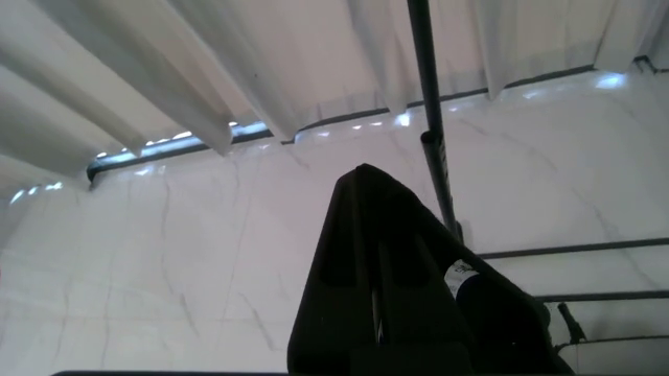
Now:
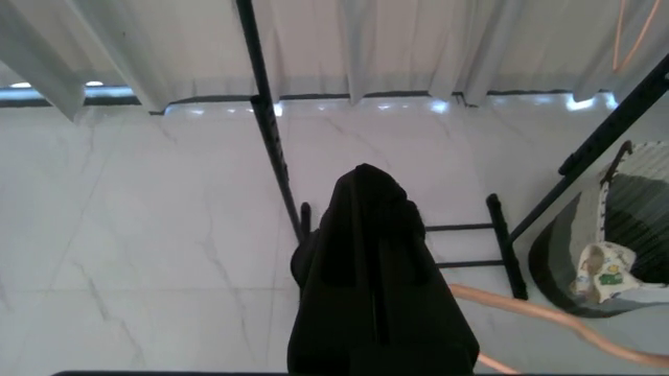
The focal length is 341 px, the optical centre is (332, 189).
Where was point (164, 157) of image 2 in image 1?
[301, 185]
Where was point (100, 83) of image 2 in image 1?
[235, 122]
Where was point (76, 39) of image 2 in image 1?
[217, 88]
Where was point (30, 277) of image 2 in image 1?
[208, 306]
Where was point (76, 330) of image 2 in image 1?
[249, 358]
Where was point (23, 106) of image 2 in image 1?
[184, 153]
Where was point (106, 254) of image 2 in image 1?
[263, 284]
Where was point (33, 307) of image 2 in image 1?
[214, 334]
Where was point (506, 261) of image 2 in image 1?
out of view
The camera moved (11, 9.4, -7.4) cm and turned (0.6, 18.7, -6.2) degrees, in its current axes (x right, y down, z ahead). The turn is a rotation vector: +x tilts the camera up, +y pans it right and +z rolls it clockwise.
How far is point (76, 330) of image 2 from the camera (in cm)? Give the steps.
In image 1: (249, 358)
Lens distortion: small
With the camera's turn undone = (249, 358) rotated by (-0.6, -18.7, 6.2) degrees = (92, 372)
Parallax in y = 372 - 330 = 42 px
Pixels from centre = 372 - 189 = 183 px
Depth = (focal length * move down - pixels from centre * move ahead) / parallax = (341 * 9.4 - 183 * (-7.4)) / 42 = (3205.4 - (-1354.2)) / 42 = 4559.6 / 42 = 108.6 cm
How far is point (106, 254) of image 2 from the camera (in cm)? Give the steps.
In image 1: (263, 284)
Lens distortion: small
With the camera's turn undone = (263, 284) rotated by (-0.6, -18.7, 6.2) degrees = (121, 286)
Parallax in y = 286 - 254 = 32 px
Pixels from centre = 286 - 189 = 97 px
Depth = (focal length * move down - pixels from centre * move ahead) / parallax = (341 * 9.4 - 97 * (-7.4)) / 32 = (3205.4 - (-717.8)) / 32 = 3923.2 / 32 = 122.6 cm
